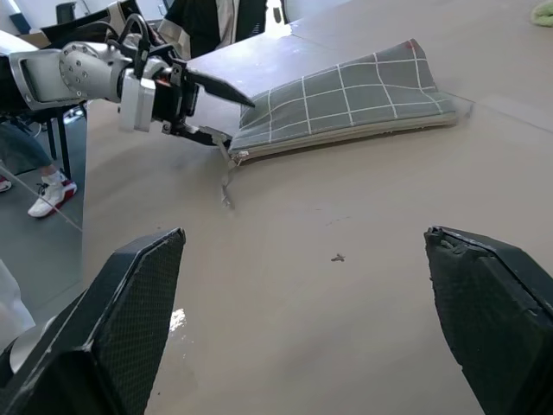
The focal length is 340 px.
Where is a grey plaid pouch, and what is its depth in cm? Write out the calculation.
Position in the image: (381, 92)
Endpoints: (241, 113), (433, 81)
Size in the image = √((433 - 241)² + (113 - 81)²) = 195 px
Physical size ≈ 19.3 cm
Depth = focal length · physical size / size in the image = 340 · 19.3 / 195 = 33.7 cm
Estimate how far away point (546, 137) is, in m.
0.241
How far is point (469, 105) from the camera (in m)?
0.297
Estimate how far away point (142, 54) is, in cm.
29.2
